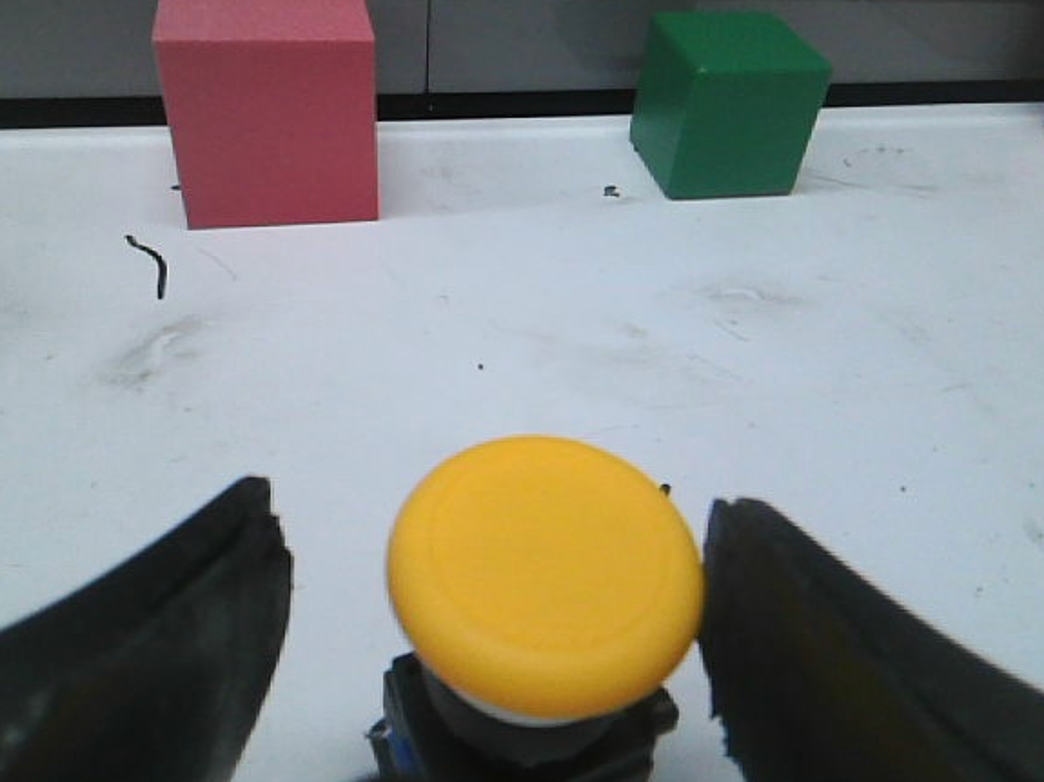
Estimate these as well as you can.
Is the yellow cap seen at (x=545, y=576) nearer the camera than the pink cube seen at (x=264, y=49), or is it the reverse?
The yellow cap is nearer.

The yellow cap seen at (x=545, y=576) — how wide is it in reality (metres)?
Maybe 0.036 metres.

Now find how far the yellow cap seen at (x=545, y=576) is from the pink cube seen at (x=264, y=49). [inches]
7.7 inches

